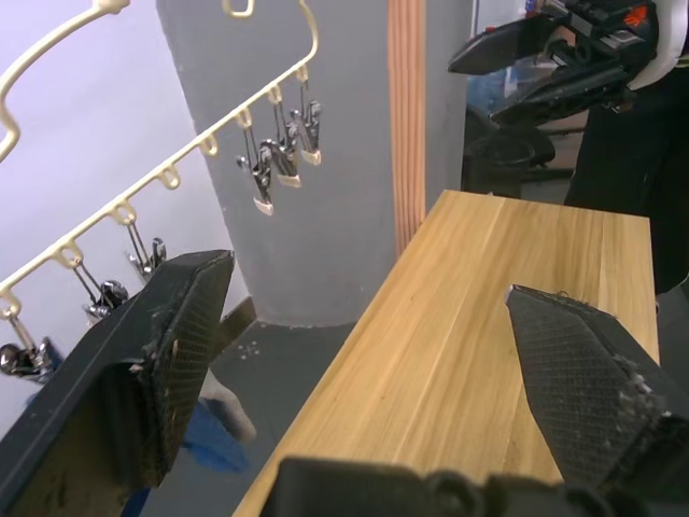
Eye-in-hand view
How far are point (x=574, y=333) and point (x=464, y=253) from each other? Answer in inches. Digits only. 18.8
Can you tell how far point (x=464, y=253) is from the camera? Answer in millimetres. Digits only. 543
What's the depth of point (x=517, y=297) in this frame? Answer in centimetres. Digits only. 10.4
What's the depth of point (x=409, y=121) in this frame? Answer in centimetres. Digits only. 55.3
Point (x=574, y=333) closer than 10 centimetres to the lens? Yes.
